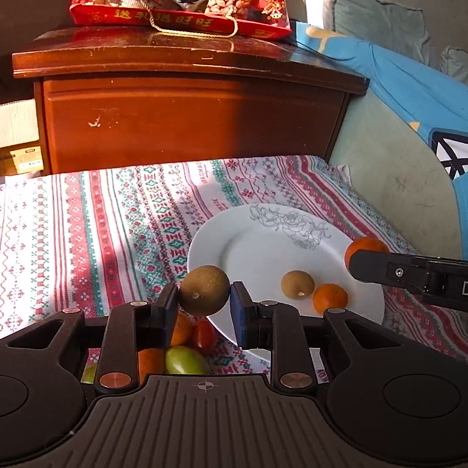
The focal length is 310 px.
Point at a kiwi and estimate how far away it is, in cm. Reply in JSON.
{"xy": [205, 287], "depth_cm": 14.4}
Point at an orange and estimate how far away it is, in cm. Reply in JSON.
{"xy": [329, 295], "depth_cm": 25.4}
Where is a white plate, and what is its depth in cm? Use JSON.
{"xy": [260, 243], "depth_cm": 32.9}
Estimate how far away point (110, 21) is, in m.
0.46
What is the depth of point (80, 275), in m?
0.26
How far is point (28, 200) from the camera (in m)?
0.32
